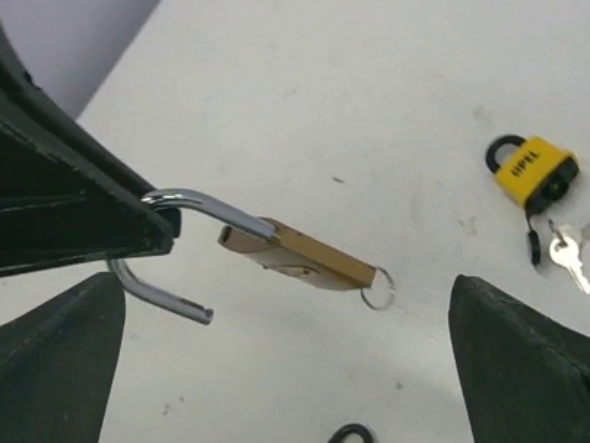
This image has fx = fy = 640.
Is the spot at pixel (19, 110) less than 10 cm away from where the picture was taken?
No.

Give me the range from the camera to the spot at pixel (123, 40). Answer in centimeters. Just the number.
84

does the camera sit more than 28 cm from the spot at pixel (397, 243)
Yes.

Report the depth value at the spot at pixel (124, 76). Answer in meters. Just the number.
0.77

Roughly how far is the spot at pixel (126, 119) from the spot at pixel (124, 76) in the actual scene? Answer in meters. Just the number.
0.07

